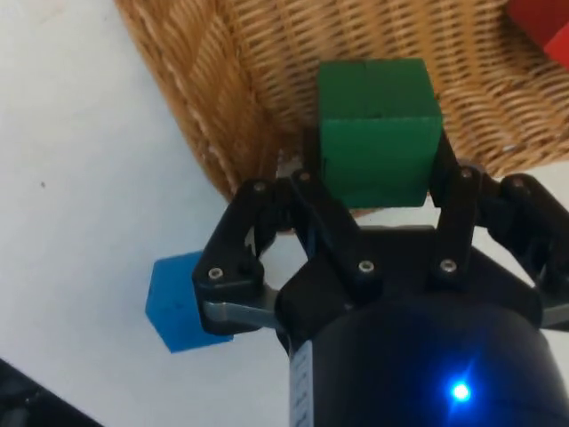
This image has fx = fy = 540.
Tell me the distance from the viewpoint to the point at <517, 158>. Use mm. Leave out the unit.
289
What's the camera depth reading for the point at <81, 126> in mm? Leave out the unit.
334
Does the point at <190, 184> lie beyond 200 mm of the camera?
yes
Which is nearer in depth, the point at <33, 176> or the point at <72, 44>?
point at <72, 44>
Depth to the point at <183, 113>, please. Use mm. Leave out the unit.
259
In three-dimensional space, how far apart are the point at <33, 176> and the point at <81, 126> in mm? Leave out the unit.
53
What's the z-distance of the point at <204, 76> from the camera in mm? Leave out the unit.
268
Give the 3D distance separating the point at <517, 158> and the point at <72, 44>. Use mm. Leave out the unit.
249
